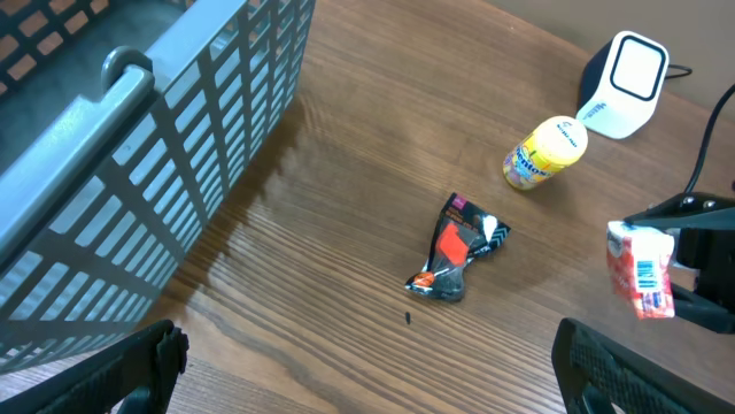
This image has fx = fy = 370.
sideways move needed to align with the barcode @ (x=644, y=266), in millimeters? Probably 207mm right.
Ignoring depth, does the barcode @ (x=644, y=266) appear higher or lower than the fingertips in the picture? The barcode @ (x=644, y=266) is higher in the picture.
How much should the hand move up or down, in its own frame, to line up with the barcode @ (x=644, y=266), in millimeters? The gripper should go 88mm down.
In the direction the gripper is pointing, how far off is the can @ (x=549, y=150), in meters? I'd say 0.333m.
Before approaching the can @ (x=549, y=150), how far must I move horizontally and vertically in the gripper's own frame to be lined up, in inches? Shift 8.0in right and 2.1in down.
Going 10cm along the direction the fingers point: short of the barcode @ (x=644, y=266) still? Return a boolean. True
